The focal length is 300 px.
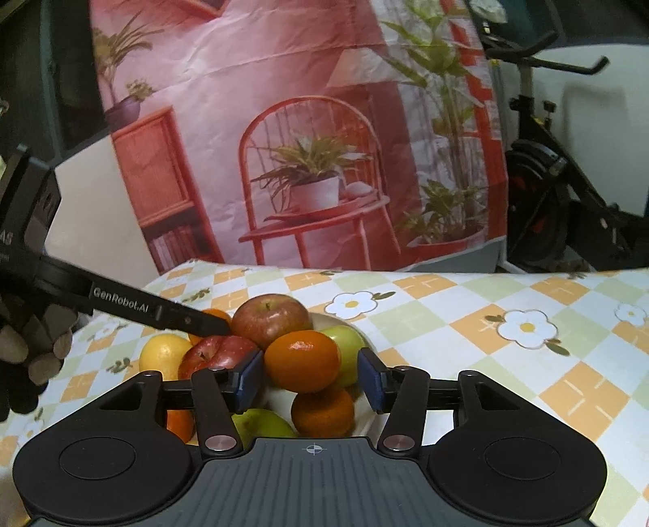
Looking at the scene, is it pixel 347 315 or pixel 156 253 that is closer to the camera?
pixel 347 315

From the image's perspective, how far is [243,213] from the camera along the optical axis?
2.695ft

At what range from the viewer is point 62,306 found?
0.499ft

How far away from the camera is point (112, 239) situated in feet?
3.425

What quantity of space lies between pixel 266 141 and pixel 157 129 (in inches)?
12.26

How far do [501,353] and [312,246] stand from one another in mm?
736

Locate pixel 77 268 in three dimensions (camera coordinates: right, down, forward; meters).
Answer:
(-0.121, -0.008, 0.122)

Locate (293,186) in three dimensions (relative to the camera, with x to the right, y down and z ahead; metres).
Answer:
(-0.050, -0.273, 0.817)

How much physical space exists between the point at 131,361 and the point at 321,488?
350mm

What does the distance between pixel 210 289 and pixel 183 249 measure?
0.434 metres

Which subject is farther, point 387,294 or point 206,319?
point 387,294

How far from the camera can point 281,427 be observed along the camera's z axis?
0.145 m

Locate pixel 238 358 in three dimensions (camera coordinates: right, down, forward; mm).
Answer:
(-41, 42, 164)

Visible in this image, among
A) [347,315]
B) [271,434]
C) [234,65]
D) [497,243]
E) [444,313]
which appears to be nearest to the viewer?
[271,434]

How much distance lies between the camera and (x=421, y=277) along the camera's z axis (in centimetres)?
33.2

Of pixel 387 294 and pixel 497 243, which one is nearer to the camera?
pixel 387 294

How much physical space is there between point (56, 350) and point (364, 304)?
0.285m

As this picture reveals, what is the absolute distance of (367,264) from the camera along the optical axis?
949 millimetres

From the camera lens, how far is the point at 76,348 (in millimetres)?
377

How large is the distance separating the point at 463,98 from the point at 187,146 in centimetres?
87.9

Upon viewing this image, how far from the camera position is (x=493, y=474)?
4.2cm

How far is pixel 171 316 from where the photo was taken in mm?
172

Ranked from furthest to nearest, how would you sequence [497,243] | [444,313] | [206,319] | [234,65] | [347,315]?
[497,243] → [234,65] → [347,315] → [444,313] → [206,319]
